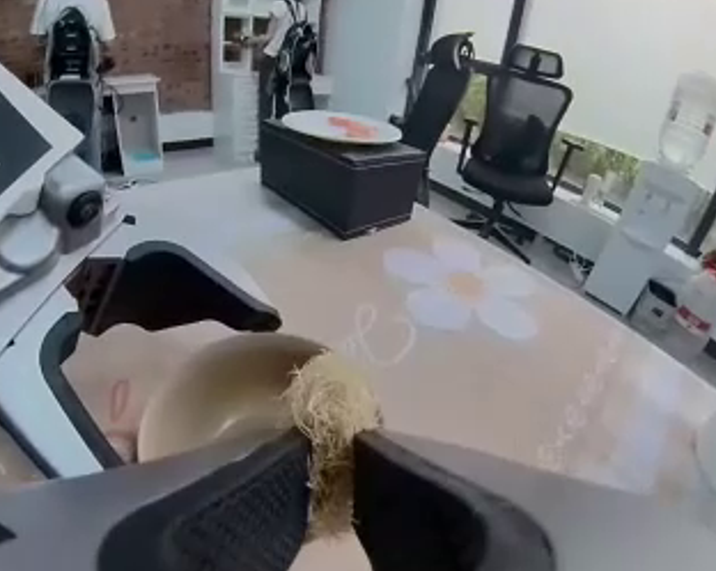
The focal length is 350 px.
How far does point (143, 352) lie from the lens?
0.785 feet

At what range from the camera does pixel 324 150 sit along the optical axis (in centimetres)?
36.0

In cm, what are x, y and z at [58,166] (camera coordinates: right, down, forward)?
(-13.0, -5.0, 11.5)

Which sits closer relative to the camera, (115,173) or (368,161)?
(368,161)

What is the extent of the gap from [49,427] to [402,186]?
38.7 cm

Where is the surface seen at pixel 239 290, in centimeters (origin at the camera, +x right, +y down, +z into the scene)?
(-6.6, 0.3, 18.5)

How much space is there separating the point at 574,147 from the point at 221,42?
9.192 ft

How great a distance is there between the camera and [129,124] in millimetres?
2231

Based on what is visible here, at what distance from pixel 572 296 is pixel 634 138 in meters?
2.390

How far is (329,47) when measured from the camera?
3109 mm

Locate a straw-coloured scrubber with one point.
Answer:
(329, 409)

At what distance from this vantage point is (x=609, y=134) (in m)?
1.961

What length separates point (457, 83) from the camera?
1133 millimetres

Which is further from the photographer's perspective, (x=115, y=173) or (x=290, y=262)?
(x=115, y=173)

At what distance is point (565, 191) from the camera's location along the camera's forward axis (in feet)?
7.127

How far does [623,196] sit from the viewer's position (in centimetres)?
205.4

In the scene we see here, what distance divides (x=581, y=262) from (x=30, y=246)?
2.508 m

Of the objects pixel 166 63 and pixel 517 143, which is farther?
pixel 166 63
